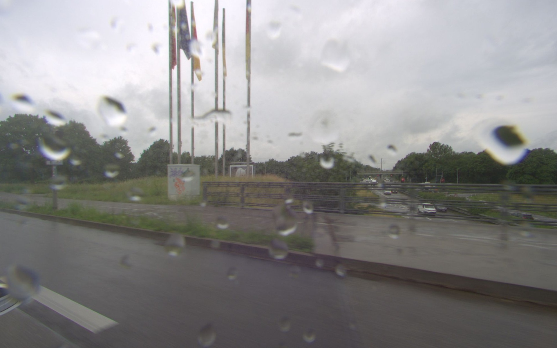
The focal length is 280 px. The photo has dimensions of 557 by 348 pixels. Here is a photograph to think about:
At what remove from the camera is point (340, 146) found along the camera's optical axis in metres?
13.5

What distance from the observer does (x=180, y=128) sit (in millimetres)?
25804

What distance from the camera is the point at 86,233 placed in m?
8.17

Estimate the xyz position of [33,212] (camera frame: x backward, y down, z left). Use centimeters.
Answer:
(-1219, 137, 1051)

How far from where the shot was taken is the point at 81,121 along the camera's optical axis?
205 ft

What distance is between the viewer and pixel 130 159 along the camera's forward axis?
234 feet

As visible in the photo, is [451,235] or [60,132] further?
[60,132]

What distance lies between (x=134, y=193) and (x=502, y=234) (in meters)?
19.9

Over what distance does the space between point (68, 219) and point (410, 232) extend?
11573 millimetres

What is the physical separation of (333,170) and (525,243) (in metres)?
7.49

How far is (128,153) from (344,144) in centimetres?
6975

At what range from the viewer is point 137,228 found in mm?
8235

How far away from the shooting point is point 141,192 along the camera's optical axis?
61.8 feet

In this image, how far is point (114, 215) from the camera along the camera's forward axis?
948 cm

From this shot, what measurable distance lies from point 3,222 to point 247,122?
2044cm

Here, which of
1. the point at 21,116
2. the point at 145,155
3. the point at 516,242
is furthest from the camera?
the point at 145,155

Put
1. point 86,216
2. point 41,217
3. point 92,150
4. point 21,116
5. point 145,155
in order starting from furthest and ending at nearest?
point 145,155 > point 92,150 > point 21,116 > point 41,217 > point 86,216

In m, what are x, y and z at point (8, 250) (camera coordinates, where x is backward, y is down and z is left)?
(-5.98, 1.44, 5.67)

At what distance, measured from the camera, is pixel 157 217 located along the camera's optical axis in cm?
869

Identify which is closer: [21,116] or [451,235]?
[451,235]

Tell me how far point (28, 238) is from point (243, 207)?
21.4ft

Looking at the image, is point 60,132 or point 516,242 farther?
point 60,132

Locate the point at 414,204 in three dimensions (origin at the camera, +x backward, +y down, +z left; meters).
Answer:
(-8.45, 0.72, -4.03)
